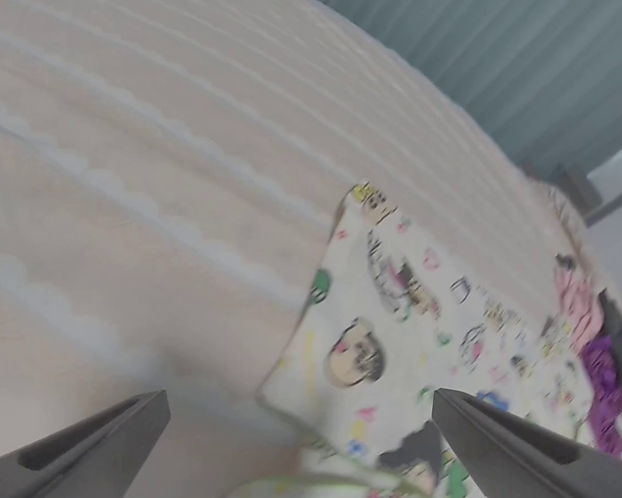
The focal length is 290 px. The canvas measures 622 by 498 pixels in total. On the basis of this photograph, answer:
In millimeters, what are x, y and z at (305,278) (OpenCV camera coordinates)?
(-3, 20, 194)

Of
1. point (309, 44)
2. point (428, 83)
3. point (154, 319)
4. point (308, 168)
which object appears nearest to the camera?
point (154, 319)

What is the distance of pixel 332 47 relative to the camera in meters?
0.534

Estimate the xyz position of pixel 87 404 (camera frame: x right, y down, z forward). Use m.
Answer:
(-0.096, 0.067, 0.095)

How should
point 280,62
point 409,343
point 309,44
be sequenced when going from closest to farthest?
point 409,343 → point 280,62 → point 309,44

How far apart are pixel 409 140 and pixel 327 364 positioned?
0.411 m

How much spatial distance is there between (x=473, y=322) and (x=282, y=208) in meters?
0.227

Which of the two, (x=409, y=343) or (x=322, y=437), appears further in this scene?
(x=409, y=343)

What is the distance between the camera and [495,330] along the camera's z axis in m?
0.294

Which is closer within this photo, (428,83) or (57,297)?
(57,297)

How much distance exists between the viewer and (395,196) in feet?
1.060

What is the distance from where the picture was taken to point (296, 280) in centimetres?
18.9

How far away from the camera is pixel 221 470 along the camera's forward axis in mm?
110

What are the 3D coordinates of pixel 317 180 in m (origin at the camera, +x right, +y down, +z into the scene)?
(0.006, -0.062, 0.259)

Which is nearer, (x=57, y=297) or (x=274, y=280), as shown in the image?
(x=57, y=297)

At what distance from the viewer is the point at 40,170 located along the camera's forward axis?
12.9 centimetres

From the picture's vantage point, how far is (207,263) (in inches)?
6.40

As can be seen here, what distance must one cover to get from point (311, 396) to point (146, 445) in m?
0.092

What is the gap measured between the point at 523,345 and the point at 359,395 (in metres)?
0.293

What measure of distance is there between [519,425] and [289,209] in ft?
0.633

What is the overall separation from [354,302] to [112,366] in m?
0.153

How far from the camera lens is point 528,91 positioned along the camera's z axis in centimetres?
109.2

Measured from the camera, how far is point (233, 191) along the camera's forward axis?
20.1 centimetres
